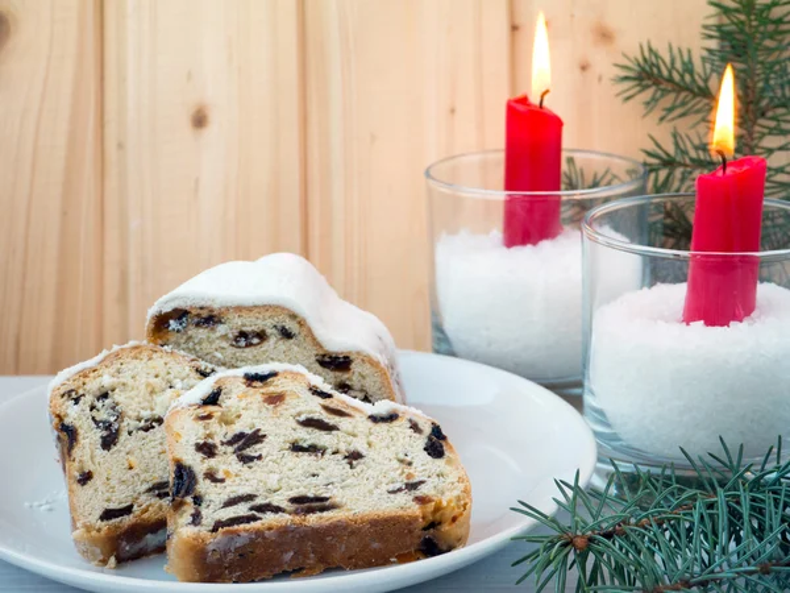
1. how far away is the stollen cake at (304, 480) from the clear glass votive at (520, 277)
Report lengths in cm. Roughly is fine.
approximately 16 cm
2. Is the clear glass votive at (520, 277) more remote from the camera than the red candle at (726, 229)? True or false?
true
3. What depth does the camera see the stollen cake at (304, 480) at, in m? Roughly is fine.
approximately 0.53 m
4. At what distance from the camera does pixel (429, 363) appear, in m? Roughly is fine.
approximately 0.67 m
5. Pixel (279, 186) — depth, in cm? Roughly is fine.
approximately 75 cm
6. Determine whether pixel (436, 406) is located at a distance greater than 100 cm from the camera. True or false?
false
